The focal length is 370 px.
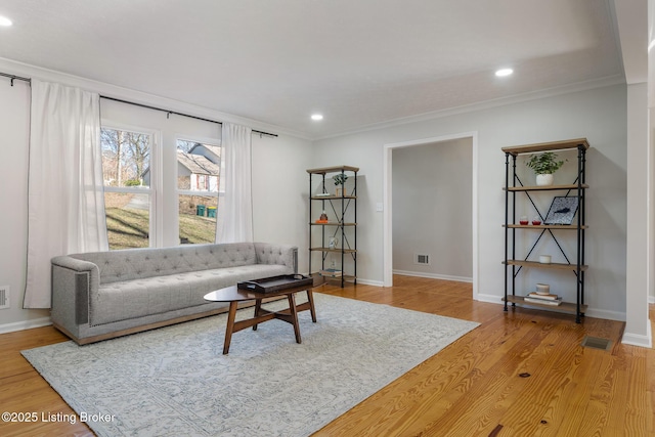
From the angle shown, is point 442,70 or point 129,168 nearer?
point 442,70

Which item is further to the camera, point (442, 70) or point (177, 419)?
point (442, 70)

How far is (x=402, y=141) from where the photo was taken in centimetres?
558

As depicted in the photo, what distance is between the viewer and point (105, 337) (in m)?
3.25

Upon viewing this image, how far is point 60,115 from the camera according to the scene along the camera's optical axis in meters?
3.75

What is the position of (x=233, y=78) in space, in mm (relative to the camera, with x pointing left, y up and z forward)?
(980, 1468, 3881)

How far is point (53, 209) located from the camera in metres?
3.70

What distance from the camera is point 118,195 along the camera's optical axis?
14.1ft

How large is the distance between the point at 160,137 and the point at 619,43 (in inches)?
185

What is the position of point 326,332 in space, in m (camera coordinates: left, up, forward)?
(0.00, -1.07, 3.50)

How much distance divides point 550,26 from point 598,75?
1.47 meters

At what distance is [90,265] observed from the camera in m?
3.16

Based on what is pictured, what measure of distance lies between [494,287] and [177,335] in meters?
3.72

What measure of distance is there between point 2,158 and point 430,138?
16.1 ft

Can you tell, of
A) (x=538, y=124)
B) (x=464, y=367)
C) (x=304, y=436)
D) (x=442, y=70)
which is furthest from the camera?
(x=538, y=124)

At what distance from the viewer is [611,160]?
389 centimetres

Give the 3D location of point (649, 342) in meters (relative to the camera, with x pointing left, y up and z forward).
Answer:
(-2.71, -1.04, 3.13)

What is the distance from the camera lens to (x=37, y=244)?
361 cm

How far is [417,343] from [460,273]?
3522 mm

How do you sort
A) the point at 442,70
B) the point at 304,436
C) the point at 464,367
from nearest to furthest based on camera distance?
1. the point at 304,436
2. the point at 464,367
3. the point at 442,70

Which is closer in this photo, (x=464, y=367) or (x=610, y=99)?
(x=464, y=367)

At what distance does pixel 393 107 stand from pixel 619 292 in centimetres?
331

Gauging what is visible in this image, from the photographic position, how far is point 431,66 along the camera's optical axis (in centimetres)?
357
